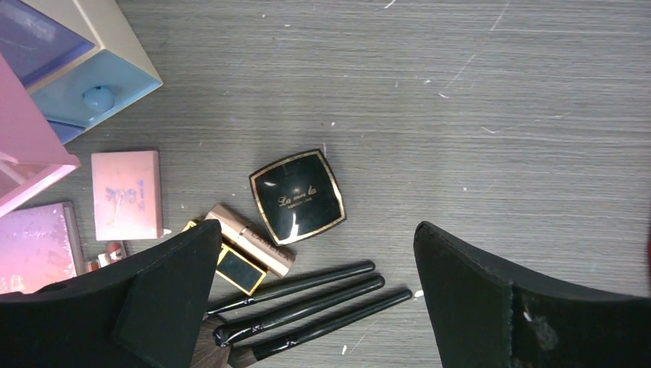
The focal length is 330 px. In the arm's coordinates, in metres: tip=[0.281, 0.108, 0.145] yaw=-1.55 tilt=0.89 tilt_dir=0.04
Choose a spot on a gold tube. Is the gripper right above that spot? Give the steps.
Gold tube: pixel (249, 238)
Going straight down, the gripper lands at: (320, 213)
Gap right in the picture ≈ -0.056 m
Gap up in the picture ≈ -0.021 m
Picture right, in the arm's axes = (cos(yaw), sin(yaw)) = (cos(-1.55), sin(-1.55)) = (0.021, -1.000)
Picture up, in the arm's axes = (-sin(yaw), cos(yaw)) = (1.000, 0.021)
Move = gap right × picture right + gap up × picture up = -0.056 × (0.021, -1.000) + (-0.021) × (1.000, 0.021) = (-0.022, 0.056) m
Goal = tip + move = (0.281, 0.108) + (-0.022, 0.056) = (0.259, 0.164) m
Distance to move = √((-0.022)² + 0.056²) = 0.060 m
Lined up (within 0.02 m)? 0.060 ≥ 0.02, so no
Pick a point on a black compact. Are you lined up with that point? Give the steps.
Black compact: pixel (298, 195)
Going straight down, the gripper lands at: (320, 213)
Gap right in the picture ≈ -0.017 m
Gap up in the picture ≈ 0.013 m
Picture right, in the arm's axes = (cos(yaw), sin(yaw)) = (cos(-1.55), sin(-1.55)) = (0.021, -1.000)
Picture up, in the arm's axes = (-sin(yaw), cos(yaw)) = (1.000, 0.021)
Move = gap right × picture right + gap up × picture up = -0.017 × (0.021, -1.000) + 0.013 × (1.000, 0.021) = (0.013, 0.017) m
Goal = tip + move = (0.281, 0.108) + (0.013, 0.017) = (0.294, 0.125) m
Distance to move = √(0.013² + 0.017²) = 0.021 m
Lined up (within 0.02 m)? 0.021 ≥ 0.02, so no
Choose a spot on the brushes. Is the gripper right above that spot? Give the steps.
Brushes: pixel (307, 303)
Going straight down, the gripper lands at: (320, 213)
Gap right in the picture ≈ -0.011 m
Gap up in the picture ≈ -0.076 m
Picture right, in the arm's axes = (cos(yaw), sin(yaw)) = (cos(-1.55), sin(-1.55)) = (0.021, -1.000)
Picture up, in the arm's axes = (-sin(yaw), cos(yaw)) = (1.000, 0.021)
Move = gap right × picture right + gap up × picture up = -0.011 × (0.021, -1.000) + (-0.076) × (1.000, 0.021) = (-0.076, 0.009) m
Goal = tip + move = (0.281, 0.108) + (-0.076, 0.009) = (0.205, 0.117) m
Distance to move = √((-0.076)² + 0.009²) = 0.077 m
Lined up (within 0.02 m)? 0.077 ≥ 0.02, so no
